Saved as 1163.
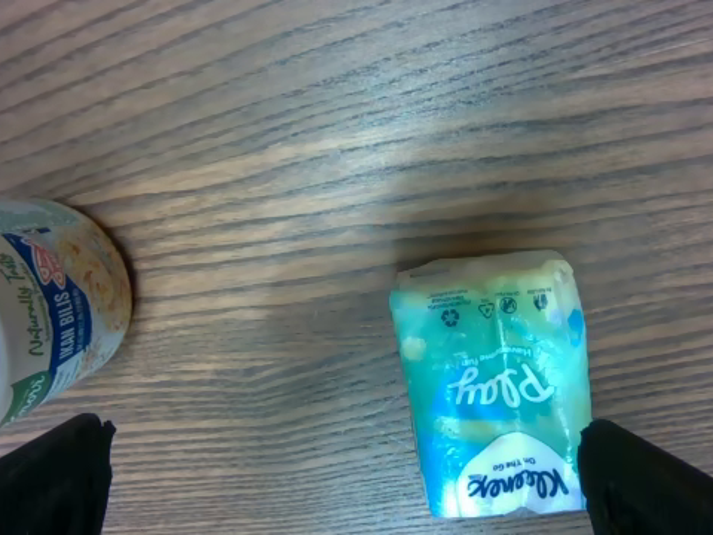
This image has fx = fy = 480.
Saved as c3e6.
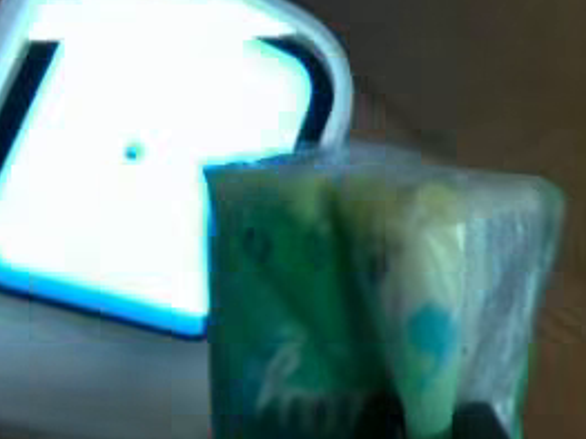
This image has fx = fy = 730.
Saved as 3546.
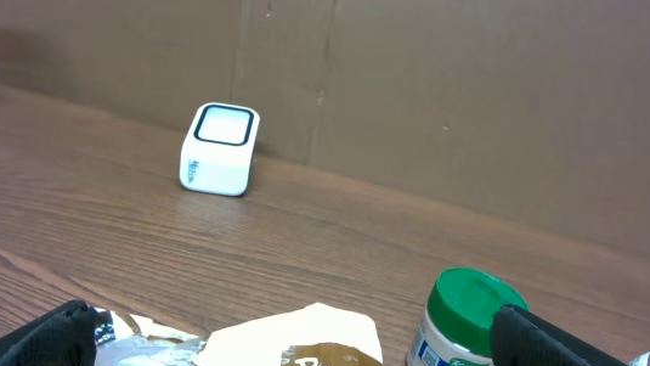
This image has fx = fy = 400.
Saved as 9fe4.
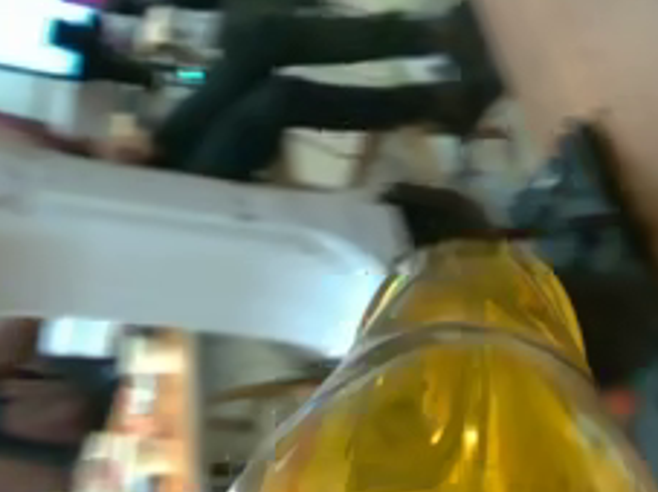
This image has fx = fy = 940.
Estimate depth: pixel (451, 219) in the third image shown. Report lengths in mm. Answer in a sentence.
The camera is separated from pixel (451, 219) in the third image shown by 572 mm.

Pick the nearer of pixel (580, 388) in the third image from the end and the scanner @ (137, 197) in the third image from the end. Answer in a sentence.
Between pixel (580, 388) in the third image from the end and the scanner @ (137, 197) in the third image from the end, the one closer to the camera is the scanner @ (137, 197) in the third image from the end.

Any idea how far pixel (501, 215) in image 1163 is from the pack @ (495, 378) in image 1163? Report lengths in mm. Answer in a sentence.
From pixel (501, 215) in image 1163 to the pack @ (495, 378) in image 1163 it is 50 mm.

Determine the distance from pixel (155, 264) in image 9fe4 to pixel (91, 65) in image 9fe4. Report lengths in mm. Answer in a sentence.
In the real scene, pixel (155, 264) in image 9fe4 and pixel (91, 65) in image 9fe4 are separated by 3058 mm, point to point.

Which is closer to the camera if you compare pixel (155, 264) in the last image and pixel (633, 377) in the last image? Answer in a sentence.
Of pixel (155, 264) in the last image and pixel (633, 377) in the last image, the camera is closer to pixel (155, 264) in the last image.

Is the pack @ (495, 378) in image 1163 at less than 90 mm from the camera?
No.

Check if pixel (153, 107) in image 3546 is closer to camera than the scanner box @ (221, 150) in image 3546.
No.

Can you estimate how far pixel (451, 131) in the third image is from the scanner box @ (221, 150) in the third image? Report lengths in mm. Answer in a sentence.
The direct distance between the scanner box @ (221, 150) in the third image and pixel (451, 131) in the third image works out to 326 mm.

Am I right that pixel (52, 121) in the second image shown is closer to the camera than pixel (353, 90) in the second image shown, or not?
Yes.

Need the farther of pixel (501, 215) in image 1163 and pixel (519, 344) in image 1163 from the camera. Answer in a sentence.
Of pixel (501, 215) in image 1163 and pixel (519, 344) in image 1163, the one farther from the camera is pixel (501, 215) in image 1163.

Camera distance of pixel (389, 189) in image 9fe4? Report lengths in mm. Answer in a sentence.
Pixel (389, 189) in image 9fe4 lies at roughly 435 mm from the camera.

